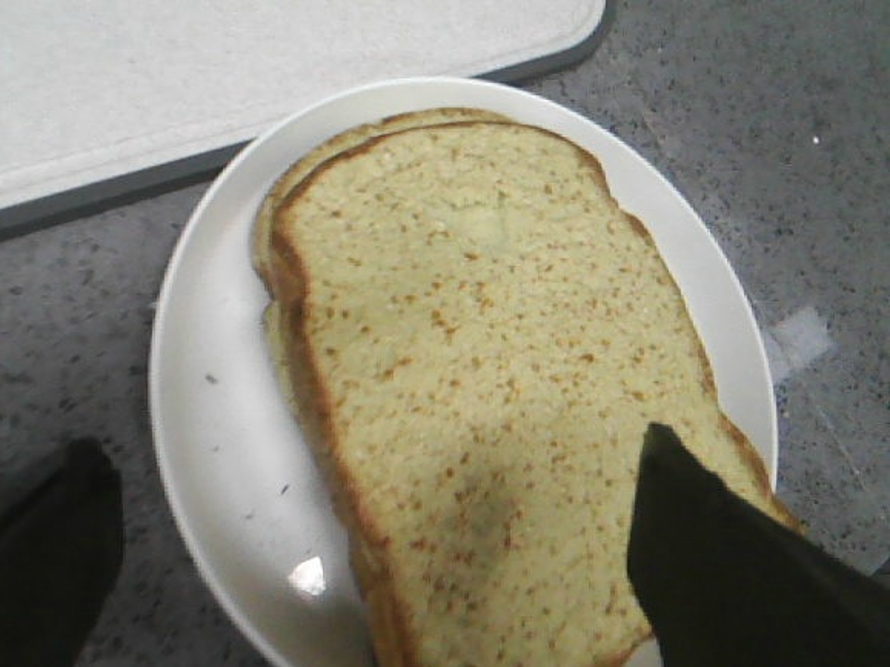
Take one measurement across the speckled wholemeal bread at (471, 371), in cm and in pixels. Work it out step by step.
Real size ≈ 14.6 cm
Edges: (352, 133), (619, 666)
Size in the image = √((619 - 352)² + (666 - 133)²) = 596 px
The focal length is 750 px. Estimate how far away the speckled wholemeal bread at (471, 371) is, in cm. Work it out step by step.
Distance from the camera = focal length × real size / size in the image = 750 × 14.6 / 596 = 18.4 cm
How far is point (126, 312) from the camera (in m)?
0.199
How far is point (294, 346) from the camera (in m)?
0.173
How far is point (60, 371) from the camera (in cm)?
19.0
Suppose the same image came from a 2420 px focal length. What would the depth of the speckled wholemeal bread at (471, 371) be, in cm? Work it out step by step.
Distance from the camera = focal length × real size / size in the image = 2420 × 14.6 / 596 = 59.3 cm
